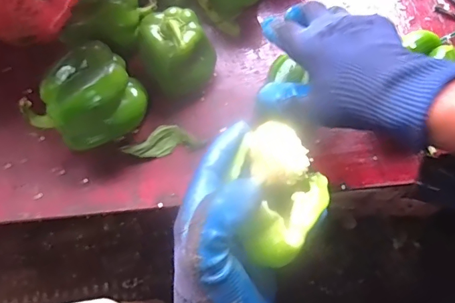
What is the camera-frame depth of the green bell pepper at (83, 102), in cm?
44.9
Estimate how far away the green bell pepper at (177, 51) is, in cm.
47.3
